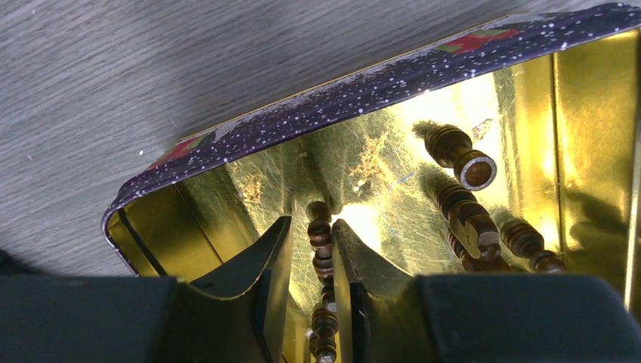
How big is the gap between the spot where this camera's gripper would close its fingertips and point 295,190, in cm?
1.8

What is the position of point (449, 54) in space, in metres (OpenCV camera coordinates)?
(0.041, -0.040, 0.099)

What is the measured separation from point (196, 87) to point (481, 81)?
0.385 feet

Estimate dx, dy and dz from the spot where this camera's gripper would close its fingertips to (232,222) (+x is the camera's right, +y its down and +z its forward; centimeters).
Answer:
(-3.9, 0.1, 1.5)

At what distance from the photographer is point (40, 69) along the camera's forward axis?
0.13 m

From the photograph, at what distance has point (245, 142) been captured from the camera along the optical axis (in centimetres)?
9.6

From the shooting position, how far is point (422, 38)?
0.422ft

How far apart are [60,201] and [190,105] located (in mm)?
88

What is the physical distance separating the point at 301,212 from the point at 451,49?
0.10 meters

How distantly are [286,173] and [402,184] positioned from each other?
2.14 inches

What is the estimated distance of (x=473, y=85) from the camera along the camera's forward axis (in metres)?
0.13

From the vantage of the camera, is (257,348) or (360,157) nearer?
(257,348)

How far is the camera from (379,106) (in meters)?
0.09

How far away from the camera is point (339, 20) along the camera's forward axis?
126 mm

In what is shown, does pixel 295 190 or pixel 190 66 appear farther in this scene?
pixel 295 190

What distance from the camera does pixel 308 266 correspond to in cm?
17.7

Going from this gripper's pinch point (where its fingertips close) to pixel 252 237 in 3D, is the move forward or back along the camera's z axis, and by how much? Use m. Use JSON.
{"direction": "forward", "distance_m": 0.019}

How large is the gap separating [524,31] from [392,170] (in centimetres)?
7.4

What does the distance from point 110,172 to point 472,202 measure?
0.17 m

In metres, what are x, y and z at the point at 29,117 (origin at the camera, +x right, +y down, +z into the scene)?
(-0.128, -0.030, 0.143)

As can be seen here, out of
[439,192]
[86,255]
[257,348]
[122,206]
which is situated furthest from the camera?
[86,255]

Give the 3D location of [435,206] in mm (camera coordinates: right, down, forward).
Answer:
(58, 10, 159)

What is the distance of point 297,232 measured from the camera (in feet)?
0.55

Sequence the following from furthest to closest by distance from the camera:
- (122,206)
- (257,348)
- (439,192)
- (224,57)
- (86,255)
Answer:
1. (86,255)
2. (439,192)
3. (224,57)
4. (122,206)
5. (257,348)

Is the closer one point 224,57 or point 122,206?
point 122,206

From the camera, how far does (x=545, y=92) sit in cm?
13.4

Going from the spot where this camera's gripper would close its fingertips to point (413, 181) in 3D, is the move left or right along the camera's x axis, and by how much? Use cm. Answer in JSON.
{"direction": "right", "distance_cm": 4.8}
